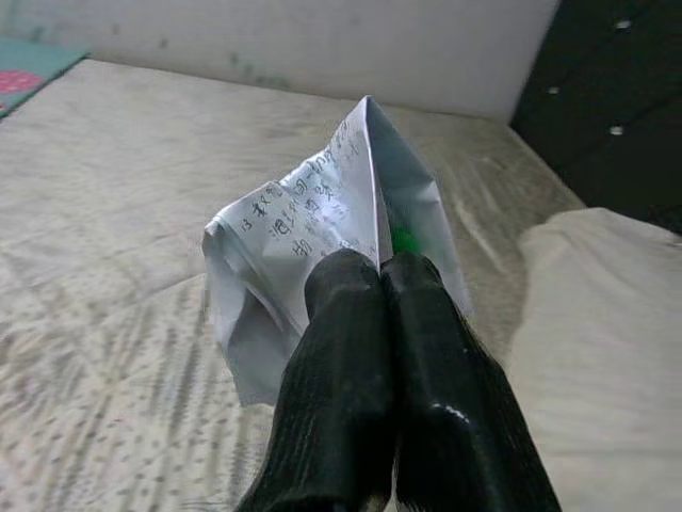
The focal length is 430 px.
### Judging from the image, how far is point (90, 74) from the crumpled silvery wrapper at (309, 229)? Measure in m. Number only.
1.162

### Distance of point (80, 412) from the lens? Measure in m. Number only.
0.414

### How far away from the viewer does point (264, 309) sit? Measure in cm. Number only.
12.9

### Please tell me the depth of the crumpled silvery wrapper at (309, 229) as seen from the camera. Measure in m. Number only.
0.131

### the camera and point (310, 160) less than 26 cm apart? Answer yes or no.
yes

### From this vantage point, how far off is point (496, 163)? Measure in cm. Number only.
106.6

